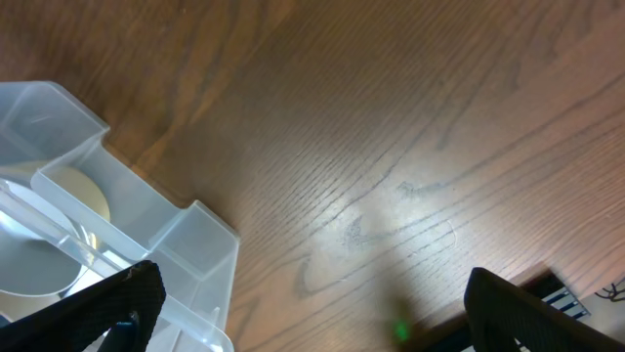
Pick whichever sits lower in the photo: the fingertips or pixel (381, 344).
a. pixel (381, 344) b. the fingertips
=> a
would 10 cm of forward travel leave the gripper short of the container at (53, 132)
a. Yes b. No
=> a
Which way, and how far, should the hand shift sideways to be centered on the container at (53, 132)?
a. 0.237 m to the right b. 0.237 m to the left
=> b
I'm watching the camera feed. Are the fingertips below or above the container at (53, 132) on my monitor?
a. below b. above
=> a
